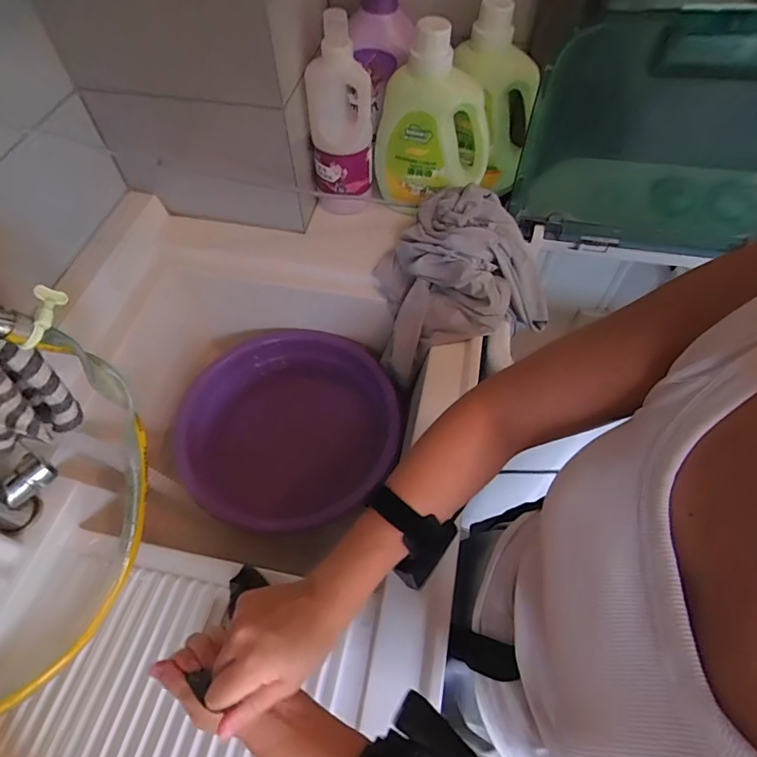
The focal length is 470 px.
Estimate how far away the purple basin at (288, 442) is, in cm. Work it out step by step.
Endpoints: (173, 430), (403, 430)
Real size ≈ 36.0 cm
Size in the image = 403 − 173 = 230 px
Depth = focal length × real size / size in the image = 470 × 36.0 / 230 = 73.6 cm
